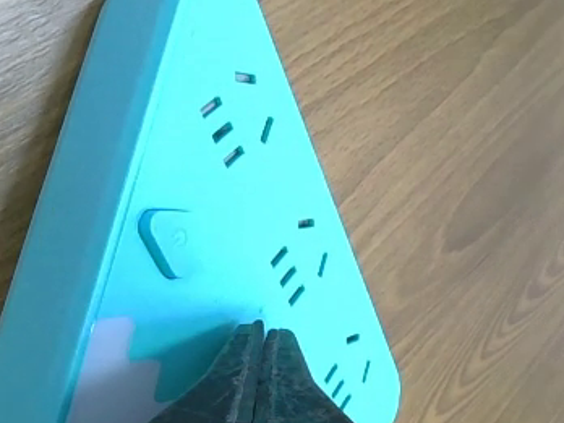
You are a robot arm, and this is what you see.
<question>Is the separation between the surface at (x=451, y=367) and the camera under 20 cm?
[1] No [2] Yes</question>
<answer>1</answer>
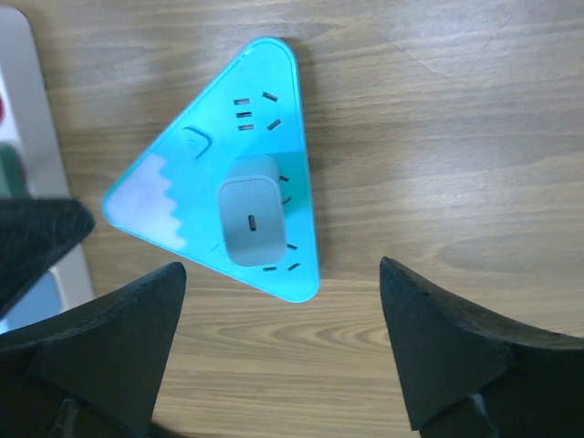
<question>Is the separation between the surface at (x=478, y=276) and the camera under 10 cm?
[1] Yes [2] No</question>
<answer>2</answer>
